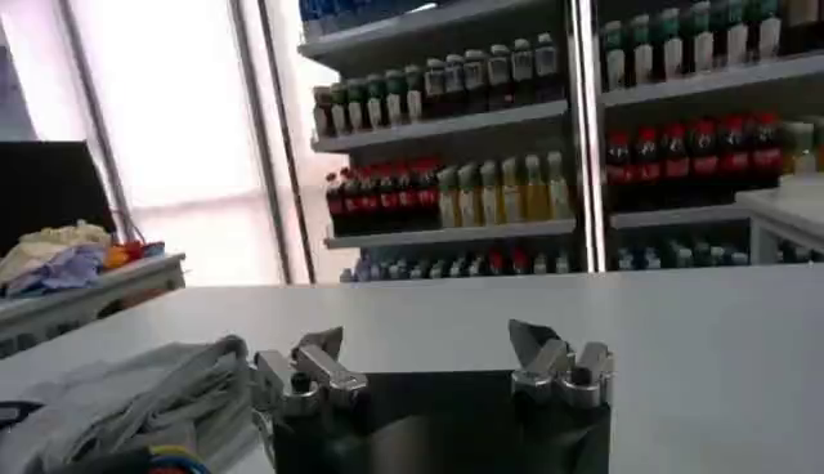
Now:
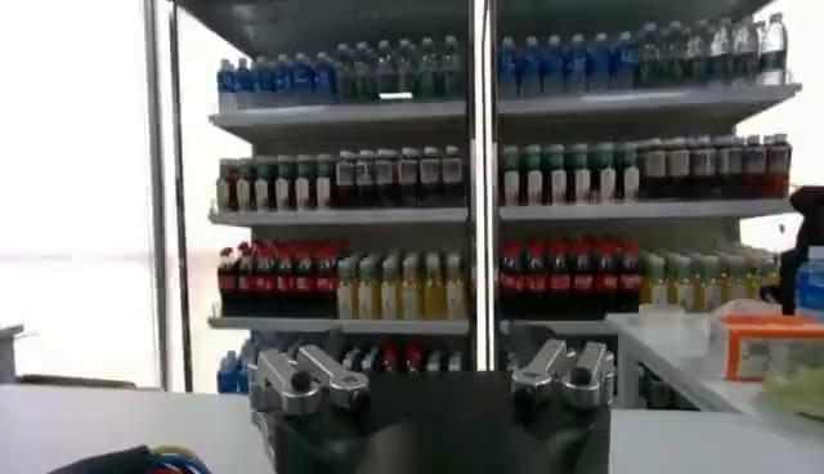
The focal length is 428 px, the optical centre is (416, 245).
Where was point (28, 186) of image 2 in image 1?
[159, 145]
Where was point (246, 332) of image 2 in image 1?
[357, 251]
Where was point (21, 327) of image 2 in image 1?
[183, 255]
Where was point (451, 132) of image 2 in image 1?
[542, 18]
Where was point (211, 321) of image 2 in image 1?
[326, 242]
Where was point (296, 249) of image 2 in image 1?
[395, 166]
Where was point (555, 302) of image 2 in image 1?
[672, 190]
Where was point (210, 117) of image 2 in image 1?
[298, 48]
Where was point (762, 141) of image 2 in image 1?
out of view
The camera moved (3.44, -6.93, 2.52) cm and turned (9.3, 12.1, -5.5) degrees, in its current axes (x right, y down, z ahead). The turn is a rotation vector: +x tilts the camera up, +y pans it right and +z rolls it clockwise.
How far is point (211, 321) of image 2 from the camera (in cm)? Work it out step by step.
Match in image 1: (326, 242)
Lens distortion: small
Corrected for the turn = (326, 242) rotated by (-9.3, -12.1, 5.5) degrees = (221, 300)
Parallax in y = 300 − 321 = -21 px
Pixels from centre = 300 − 245 = 55 px
Depth = (focal length × move down − pixels from centre × move ahead) / parallax = (428 × (-6.93) − 55 × 2.52) / (-21) = (-2966.04 − 138.6) / (-21) = -3104.64 / (-21) = 147.8 cm
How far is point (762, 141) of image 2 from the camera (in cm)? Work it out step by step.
Match in image 1: out of view, so can't triangulate
Estimated depth ≈ 126.2 cm
